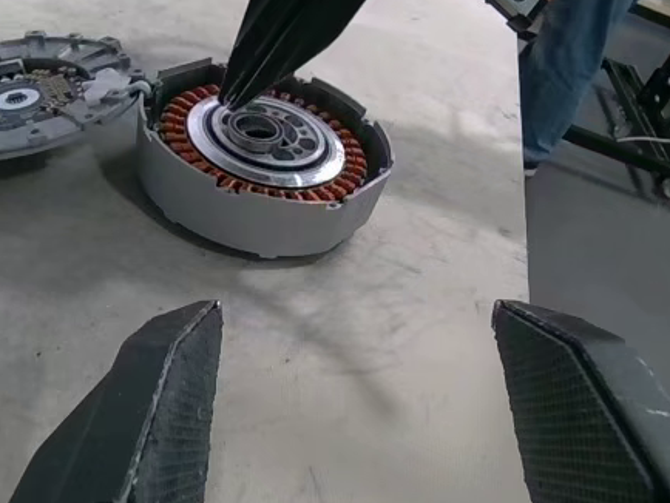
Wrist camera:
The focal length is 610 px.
In this picture, how far from the camera is the surface at x=56, y=471 (millimetres)? No need to be exact. Say it as you would aloud.
Answer:
sixty-one millimetres
In this picture, how far from the camera is the surface at x=182, y=201 (millimetres)? No need to be exact. Say it as you would aloud.
Answer:
one hundred ninety-three millimetres
In this picture, how far from the camera is the surface at x=473, y=263 (millimetres)? No need to be exact. Say it as you would aloud.
Answer:
two hundred thirty-four millimetres
In this picture, how far from the camera is the surface at x=121, y=320 (millimetres)? No need to be exact. Say it as you would aloud.
Answer:
one hundred sixty-six millimetres
In this picture, how far from the camera is the surface at x=562, y=351 (millimetres)? No need to be exact. Say it as you would aloud.
Answer:
eighty millimetres
In this picture, how far from the camera is the surface at x=249, y=321 (millimetres)? No need to be exact. Say it as you would aloud.
Answer:
one hundred eighty millimetres
Would the surface at x=34, y=423 be more than 300 millimetres from the camera in this shot? Write 1 for yes and 0 for no.
Answer:
0
Not the pixel distance, the real one: how far is the surface at x=56, y=471 from the surface at x=182, y=201 (millimetres)? No need to be exact. Say it as you would aloud.
Answer:
one hundred thirty-nine millimetres
